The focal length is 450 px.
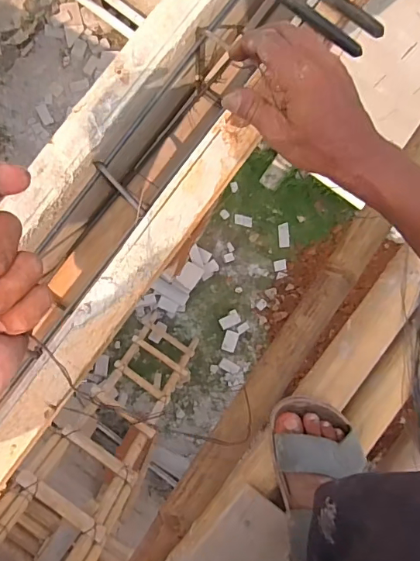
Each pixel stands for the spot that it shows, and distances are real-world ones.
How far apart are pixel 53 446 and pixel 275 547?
7.224 ft

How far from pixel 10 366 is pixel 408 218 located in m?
0.279

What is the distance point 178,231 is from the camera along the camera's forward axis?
459 millimetres

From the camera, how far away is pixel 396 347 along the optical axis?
0.578m

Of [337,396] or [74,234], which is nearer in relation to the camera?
[337,396]

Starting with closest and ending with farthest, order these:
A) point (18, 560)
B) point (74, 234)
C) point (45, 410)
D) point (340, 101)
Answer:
point (340, 101) → point (45, 410) → point (74, 234) → point (18, 560)

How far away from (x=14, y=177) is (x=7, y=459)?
0.320 m

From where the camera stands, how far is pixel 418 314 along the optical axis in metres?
0.576

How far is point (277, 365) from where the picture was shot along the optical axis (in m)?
0.730

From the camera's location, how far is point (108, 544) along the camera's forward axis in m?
2.066

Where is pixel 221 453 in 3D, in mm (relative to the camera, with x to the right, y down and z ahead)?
(16, 269, 712)

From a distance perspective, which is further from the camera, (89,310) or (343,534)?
(89,310)

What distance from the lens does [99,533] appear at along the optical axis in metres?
2.025

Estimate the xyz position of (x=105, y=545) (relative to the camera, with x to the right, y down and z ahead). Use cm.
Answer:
(-47.8, 120.6, 205.0)

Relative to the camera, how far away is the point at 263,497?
0.532m

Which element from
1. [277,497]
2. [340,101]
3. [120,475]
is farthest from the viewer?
[120,475]

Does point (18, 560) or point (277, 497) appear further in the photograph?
point (18, 560)

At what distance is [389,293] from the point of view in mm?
574

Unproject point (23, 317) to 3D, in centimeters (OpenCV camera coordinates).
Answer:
(-9.7, 1.9, 22.8)

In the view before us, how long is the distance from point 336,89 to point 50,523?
2.409m

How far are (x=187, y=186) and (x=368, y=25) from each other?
248 millimetres

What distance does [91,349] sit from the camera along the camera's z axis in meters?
0.442

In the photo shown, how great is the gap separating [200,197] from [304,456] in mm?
303
